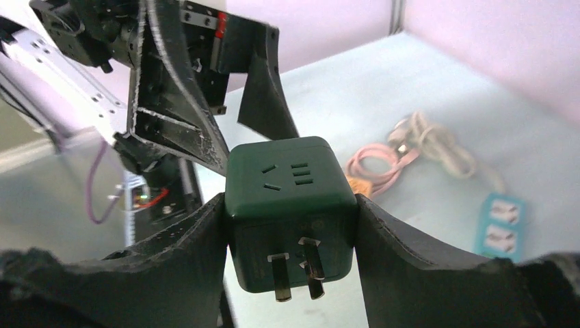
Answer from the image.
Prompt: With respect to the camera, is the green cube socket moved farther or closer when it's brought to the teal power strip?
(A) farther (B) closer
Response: (A)

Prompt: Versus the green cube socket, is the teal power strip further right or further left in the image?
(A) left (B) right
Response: (B)

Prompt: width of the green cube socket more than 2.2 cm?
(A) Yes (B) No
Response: (A)

